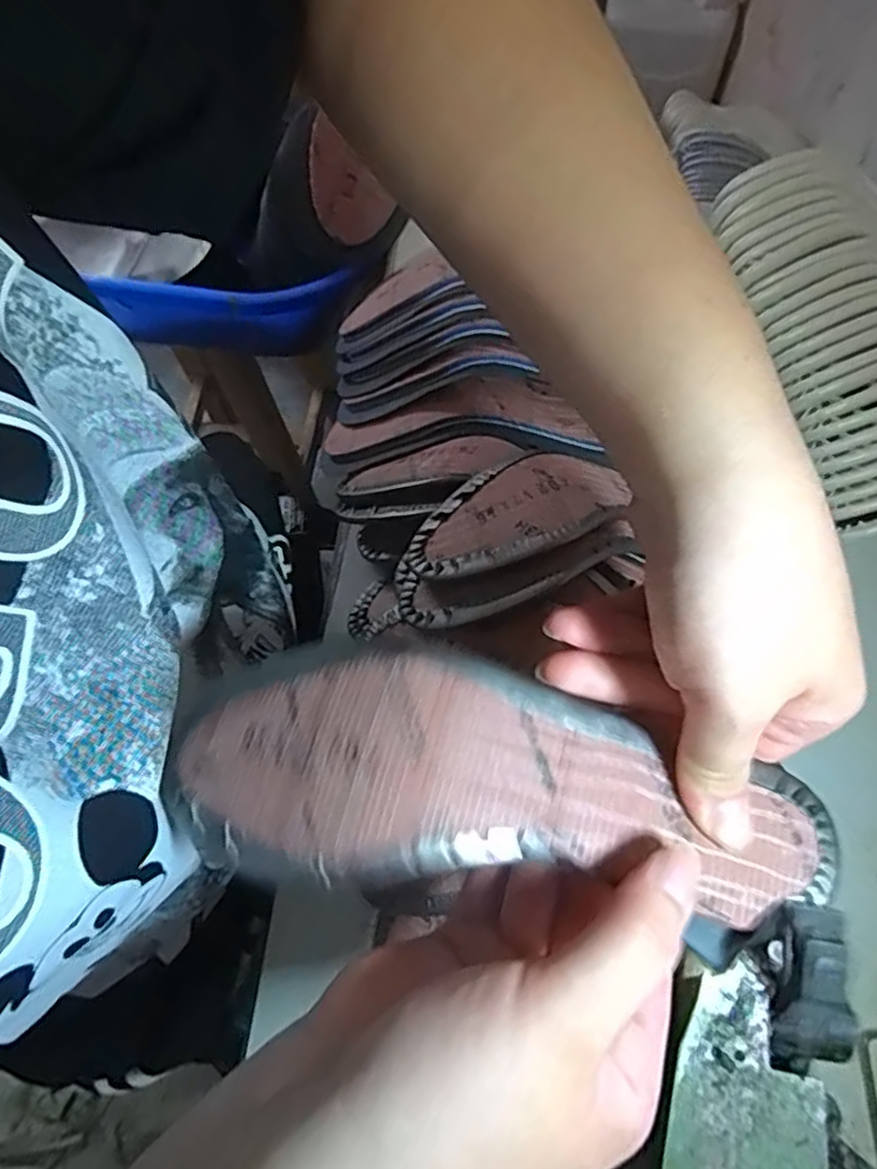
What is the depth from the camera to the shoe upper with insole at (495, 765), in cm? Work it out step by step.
Edges: (171, 765), (815, 829)
Real size across the view ≈ 20.7 cm
Apparent size = sqrt((815 - 171)^2 + (829 - 765)^2) = 647 px
Focal length ≈ 670 px
Distance from the camera = focal length * real size / apparent size = 670 * 20.7 / 647 = 21.4 cm
